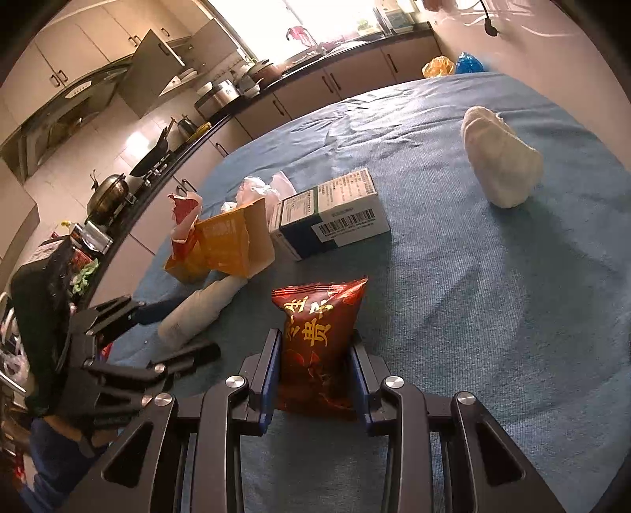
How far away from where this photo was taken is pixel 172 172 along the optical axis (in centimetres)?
103.0

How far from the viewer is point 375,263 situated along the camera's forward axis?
0.151 m

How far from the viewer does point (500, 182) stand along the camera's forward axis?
4.17 inches

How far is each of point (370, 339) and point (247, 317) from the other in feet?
0.322

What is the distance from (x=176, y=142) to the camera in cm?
151.1

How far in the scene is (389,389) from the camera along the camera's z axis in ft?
0.224

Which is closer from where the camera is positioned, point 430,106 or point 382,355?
point 382,355

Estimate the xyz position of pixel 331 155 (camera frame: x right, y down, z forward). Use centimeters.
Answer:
(2.5, -14.2, 27.0)

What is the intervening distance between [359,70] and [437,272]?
4.910ft

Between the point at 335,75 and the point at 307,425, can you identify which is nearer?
the point at 307,425

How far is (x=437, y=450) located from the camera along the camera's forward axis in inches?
2.88

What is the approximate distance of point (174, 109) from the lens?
1504 mm

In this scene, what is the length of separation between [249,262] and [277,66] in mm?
2096

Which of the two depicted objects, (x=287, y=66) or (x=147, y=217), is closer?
(x=147, y=217)

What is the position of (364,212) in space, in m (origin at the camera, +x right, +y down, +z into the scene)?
(0.034, -0.038, 0.147)

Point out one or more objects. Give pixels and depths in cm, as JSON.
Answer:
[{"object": "white wad", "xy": [501, 161], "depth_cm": 9.9}, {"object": "dark red snack packet", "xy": [320, 335], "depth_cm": 9.7}, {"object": "table", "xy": [513, 296], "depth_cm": 9.3}, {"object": "white-and-blue box", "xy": [335, 213], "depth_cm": 14.9}]

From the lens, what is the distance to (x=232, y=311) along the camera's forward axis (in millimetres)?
192

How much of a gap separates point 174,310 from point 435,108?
0.382 meters
